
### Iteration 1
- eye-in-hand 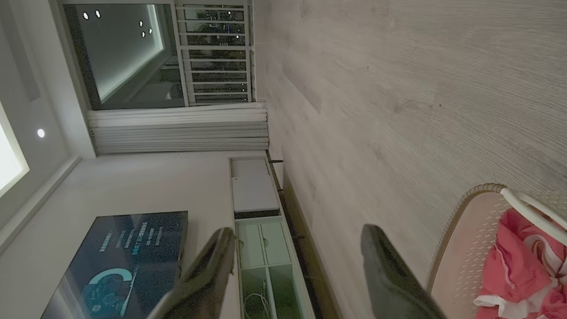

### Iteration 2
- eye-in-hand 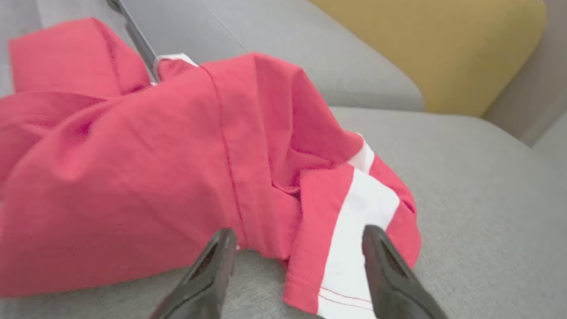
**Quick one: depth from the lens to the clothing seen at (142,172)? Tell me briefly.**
That's 0.16m.

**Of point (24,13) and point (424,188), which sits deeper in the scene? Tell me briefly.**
It's point (24,13).

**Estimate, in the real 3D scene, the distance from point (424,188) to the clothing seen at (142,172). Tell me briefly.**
Best guess: 0.34m.

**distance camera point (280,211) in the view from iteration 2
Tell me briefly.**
0.21m from the camera.

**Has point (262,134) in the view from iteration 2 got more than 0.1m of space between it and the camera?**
yes

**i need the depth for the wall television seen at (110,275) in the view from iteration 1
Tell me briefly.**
Roughly 2.00m from the viewpoint.

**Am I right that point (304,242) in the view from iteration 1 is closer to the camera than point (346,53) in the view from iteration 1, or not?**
no

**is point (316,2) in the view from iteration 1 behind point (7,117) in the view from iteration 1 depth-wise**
no

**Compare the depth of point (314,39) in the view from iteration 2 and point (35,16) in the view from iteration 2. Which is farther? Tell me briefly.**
point (35,16) in the view from iteration 2

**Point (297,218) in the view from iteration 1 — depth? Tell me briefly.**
2.59m.

